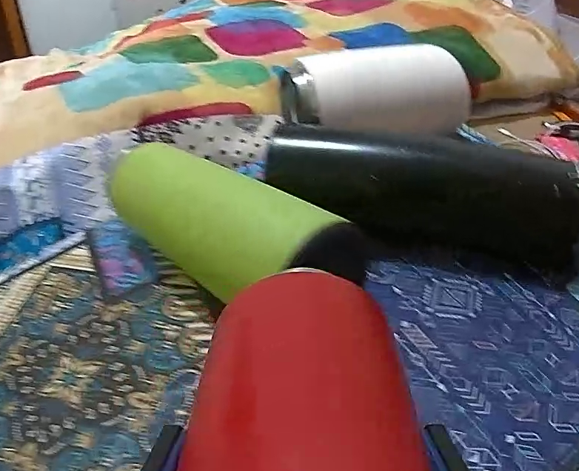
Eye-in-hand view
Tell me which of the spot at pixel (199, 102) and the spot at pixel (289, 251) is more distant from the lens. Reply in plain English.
Between the spot at pixel (199, 102) and the spot at pixel (289, 251), the object deeper in the scene is the spot at pixel (199, 102).
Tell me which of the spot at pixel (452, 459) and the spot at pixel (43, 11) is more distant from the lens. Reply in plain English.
Between the spot at pixel (452, 459) and the spot at pixel (43, 11), the object deeper in the scene is the spot at pixel (43, 11).
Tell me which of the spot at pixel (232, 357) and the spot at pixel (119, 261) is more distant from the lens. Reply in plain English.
Between the spot at pixel (232, 357) and the spot at pixel (119, 261), the object deeper in the scene is the spot at pixel (119, 261).
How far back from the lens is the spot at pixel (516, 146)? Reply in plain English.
Relative to the camera, the spot at pixel (516, 146) sits at a depth of 0.735 m.
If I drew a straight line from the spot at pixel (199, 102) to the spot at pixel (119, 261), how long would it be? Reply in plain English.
The distance separating the spot at pixel (199, 102) and the spot at pixel (119, 261) is roughly 0.319 m.
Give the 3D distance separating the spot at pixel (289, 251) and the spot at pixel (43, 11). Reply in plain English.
The Euclidean distance from the spot at pixel (289, 251) to the spot at pixel (43, 11) measures 2.041 m.
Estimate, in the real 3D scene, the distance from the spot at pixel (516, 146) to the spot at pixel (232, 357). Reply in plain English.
Measured point to point, the spot at pixel (516, 146) and the spot at pixel (232, 357) are 0.779 m apart.
